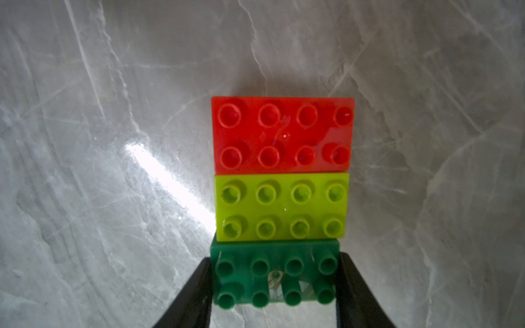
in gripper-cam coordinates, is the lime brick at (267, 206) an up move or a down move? up
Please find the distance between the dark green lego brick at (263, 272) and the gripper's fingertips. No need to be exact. about 1cm
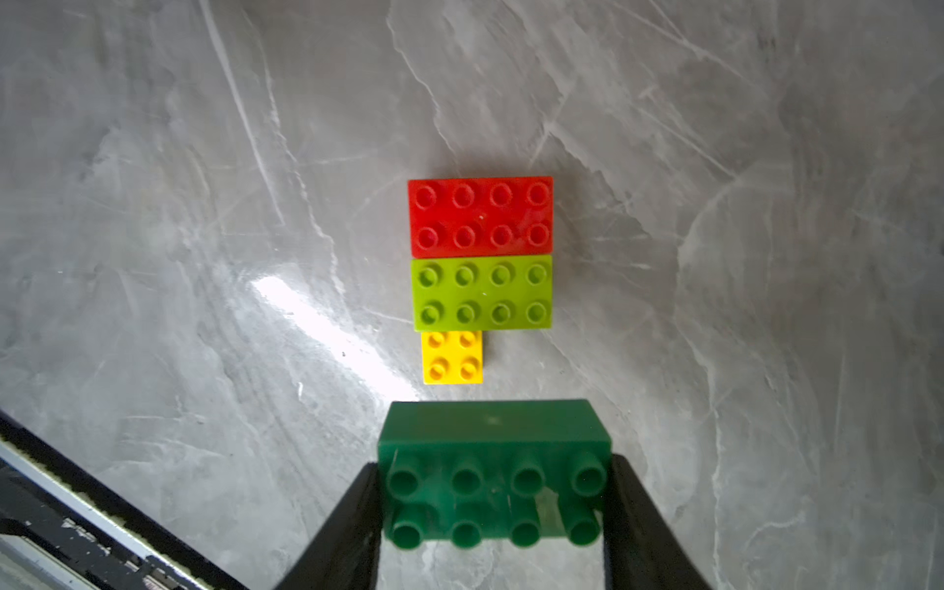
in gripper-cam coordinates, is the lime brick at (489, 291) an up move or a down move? up
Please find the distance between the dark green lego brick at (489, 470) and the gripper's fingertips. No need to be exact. about 1cm
